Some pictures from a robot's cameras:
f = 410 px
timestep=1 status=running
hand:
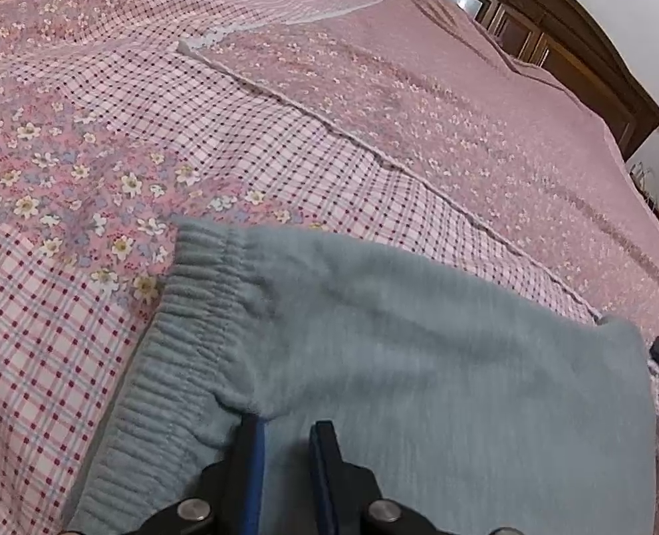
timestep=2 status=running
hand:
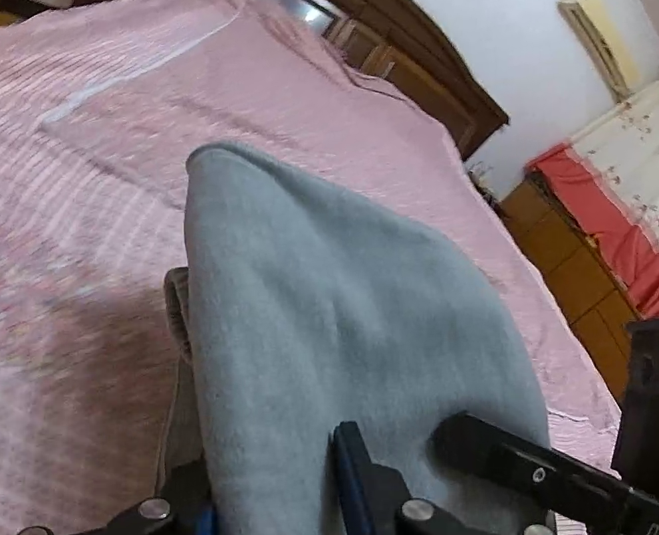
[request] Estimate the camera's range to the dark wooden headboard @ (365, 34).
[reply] 195.1 centimeters
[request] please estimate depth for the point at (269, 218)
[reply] 14.8 centimeters
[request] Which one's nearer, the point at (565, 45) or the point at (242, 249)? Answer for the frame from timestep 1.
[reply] the point at (242, 249)
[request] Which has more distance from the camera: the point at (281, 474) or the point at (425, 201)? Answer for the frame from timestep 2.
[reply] the point at (425, 201)
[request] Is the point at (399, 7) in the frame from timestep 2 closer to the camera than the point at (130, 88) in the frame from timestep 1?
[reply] no
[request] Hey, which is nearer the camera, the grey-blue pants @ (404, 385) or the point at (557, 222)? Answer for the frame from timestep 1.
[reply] the grey-blue pants @ (404, 385)
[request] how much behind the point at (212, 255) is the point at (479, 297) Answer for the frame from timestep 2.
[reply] 7.0 centimeters
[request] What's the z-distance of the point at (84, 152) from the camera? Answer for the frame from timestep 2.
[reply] 24.6 centimeters
